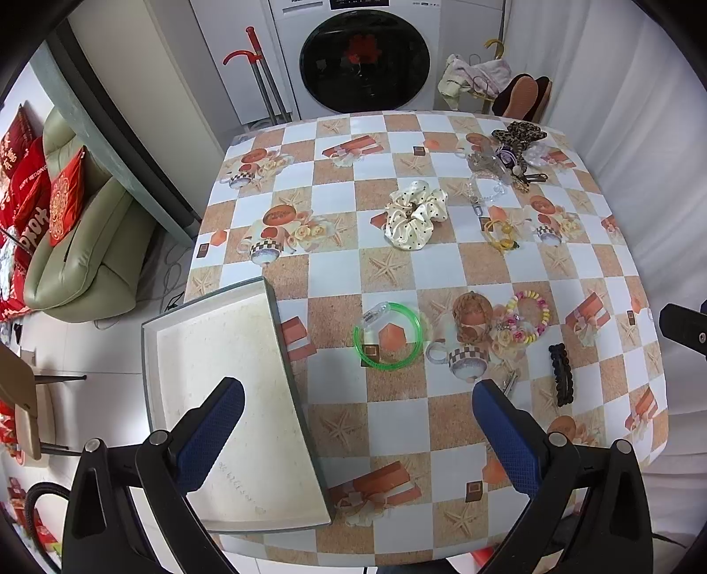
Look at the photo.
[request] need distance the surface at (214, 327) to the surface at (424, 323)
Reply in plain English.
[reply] The segment joining the surface at (214, 327) and the surface at (424, 323) has a length of 26.5 cm.
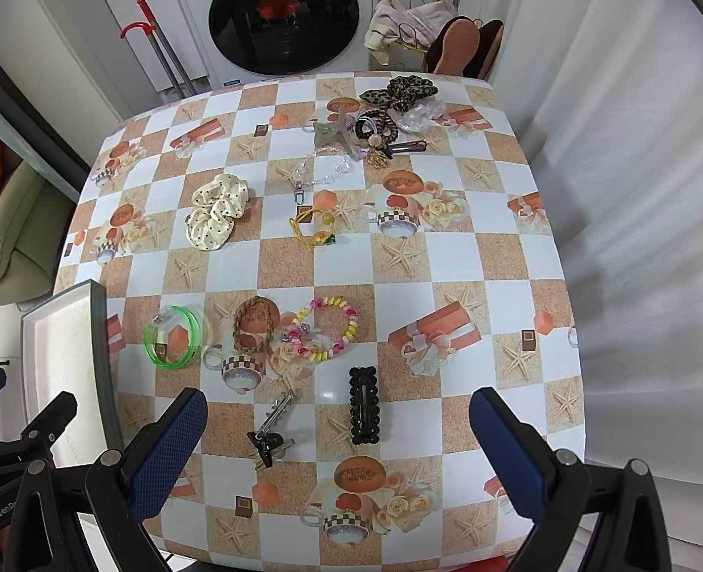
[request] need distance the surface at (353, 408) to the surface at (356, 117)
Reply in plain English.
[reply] The segment joining the surface at (353, 408) and the surface at (356, 117) has a length of 39.0 cm.
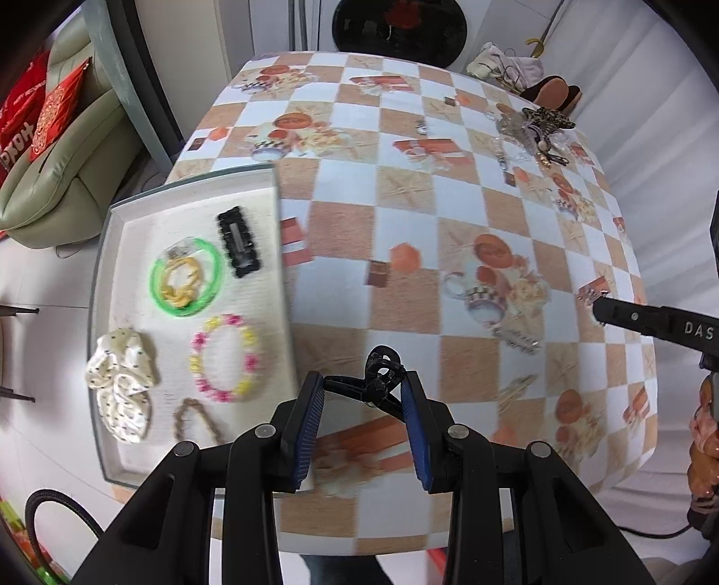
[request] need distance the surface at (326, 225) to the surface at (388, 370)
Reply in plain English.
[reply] The segment joining the surface at (326, 225) and the surface at (388, 370) has a length of 17.7 cm.
